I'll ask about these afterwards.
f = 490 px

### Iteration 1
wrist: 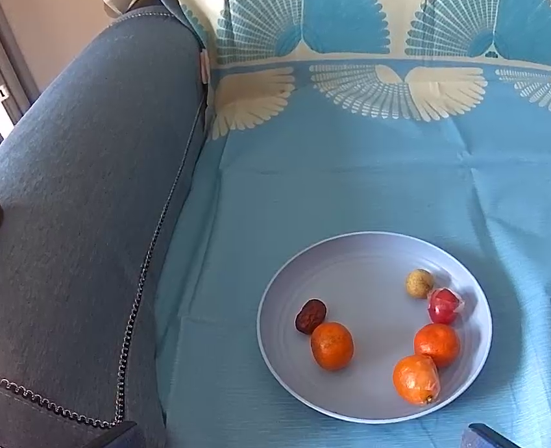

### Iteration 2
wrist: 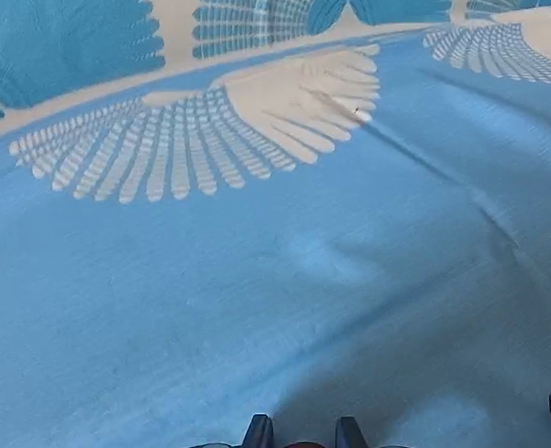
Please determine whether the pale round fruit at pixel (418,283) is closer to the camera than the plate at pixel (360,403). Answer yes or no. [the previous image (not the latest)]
no

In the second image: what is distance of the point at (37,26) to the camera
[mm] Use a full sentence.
Along the camera's viewing axis, the point at (37,26) is 286 millimeters out.

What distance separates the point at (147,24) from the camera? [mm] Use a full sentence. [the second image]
In camera coordinates, the point at (147,24) has a depth of 327 millimeters.

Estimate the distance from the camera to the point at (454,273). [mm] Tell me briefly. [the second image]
The depth of the point at (454,273) is 205 millimeters.

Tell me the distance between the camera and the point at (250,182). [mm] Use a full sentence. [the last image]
In camera coordinates, the point at (250,182) has a depth of 261 millimeters.

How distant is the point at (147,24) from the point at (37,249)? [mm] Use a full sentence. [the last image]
The estimated distance from the point at (147,24) to the point at (37,249) is 185 millimeters.

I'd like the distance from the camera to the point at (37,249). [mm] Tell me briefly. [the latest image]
The point at (37,249) sits 236 millimeters from the camera.

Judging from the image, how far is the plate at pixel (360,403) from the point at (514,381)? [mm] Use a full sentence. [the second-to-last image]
Going straight from the plate at pixel (360,403) to the point at (514,381) covers 133 millimeters.

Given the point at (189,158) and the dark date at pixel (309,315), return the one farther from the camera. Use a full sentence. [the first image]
Seen from the camera, of the point at (189,158) and the dark date at pixel (309,315) the further one is the point at (189,158).

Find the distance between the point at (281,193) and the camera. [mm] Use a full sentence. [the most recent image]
The camera is separated from the point at (281,193) by 253 millimeters.

